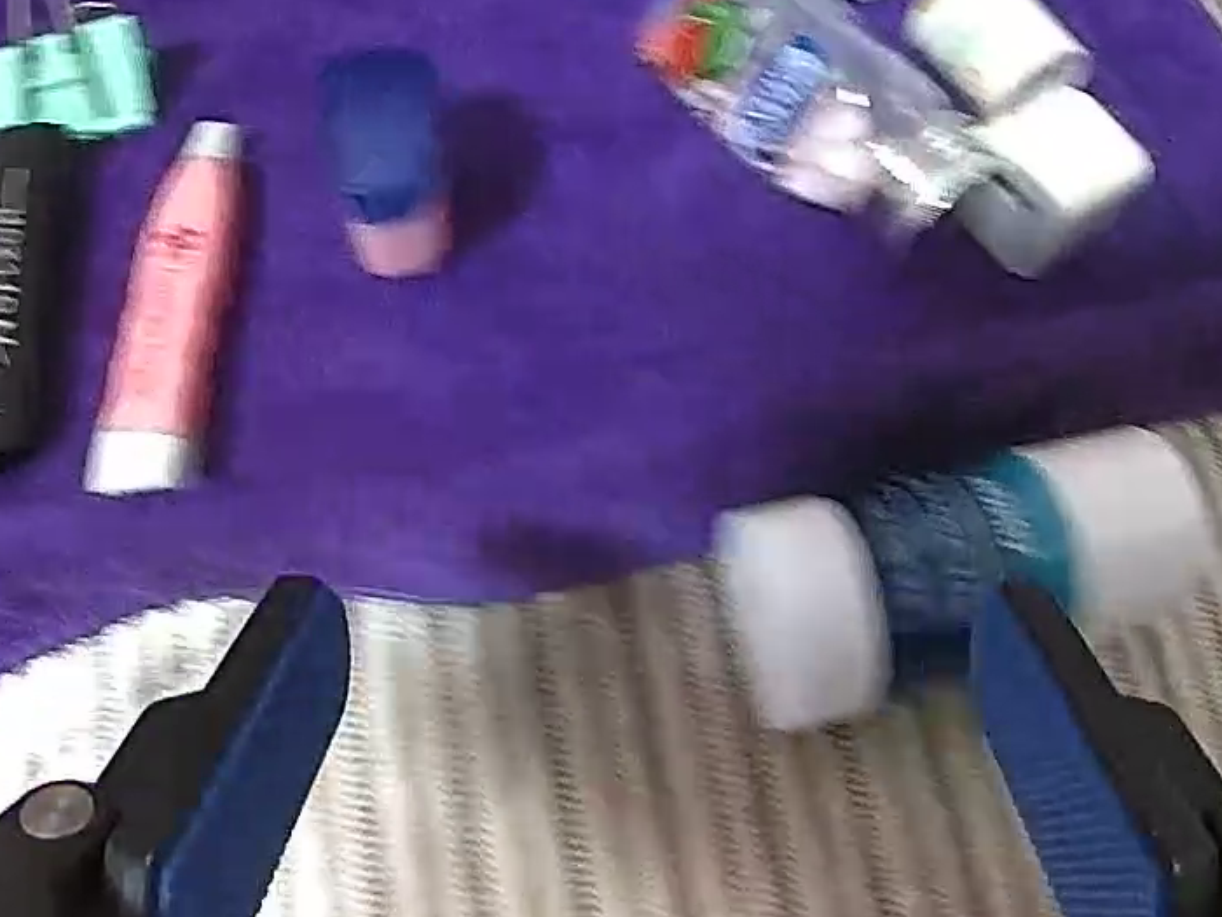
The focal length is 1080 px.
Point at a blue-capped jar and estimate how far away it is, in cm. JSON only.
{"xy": [381, 163], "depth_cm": 18.2}
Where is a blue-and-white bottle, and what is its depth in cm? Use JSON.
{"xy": [957, 565], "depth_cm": 15.3}
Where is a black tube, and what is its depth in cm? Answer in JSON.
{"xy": [0, 311], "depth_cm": 18.3}
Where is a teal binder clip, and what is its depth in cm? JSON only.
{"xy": [58, 75], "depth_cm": 21.3}
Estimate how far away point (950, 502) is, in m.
0.159
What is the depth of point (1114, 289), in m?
0.217
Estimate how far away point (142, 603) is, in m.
0.162
